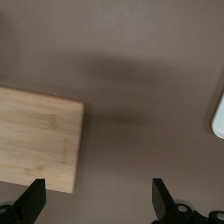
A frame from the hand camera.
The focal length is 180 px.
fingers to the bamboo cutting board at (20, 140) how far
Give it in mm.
292
